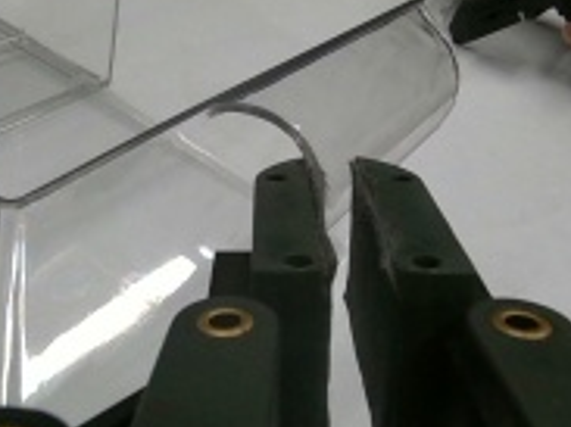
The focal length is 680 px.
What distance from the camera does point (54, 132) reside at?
24.8cm

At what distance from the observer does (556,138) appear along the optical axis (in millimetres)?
337

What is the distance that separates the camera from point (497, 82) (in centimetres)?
37.4

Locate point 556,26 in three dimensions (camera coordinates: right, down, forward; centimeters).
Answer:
(19.0, -13.1, 47.2)

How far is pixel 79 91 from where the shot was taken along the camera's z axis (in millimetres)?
272

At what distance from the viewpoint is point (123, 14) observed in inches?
10.09

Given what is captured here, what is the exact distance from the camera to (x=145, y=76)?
26.6 cm

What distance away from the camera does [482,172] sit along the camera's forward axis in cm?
29.6

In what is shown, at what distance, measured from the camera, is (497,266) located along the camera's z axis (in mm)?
247

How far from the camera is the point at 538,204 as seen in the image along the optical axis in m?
0.286
